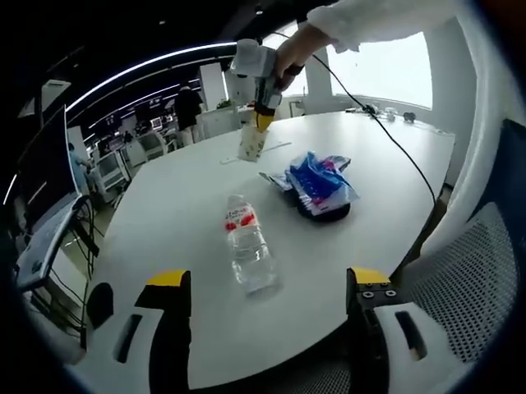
the paper cup end-to-end length ... 78 millimetres.
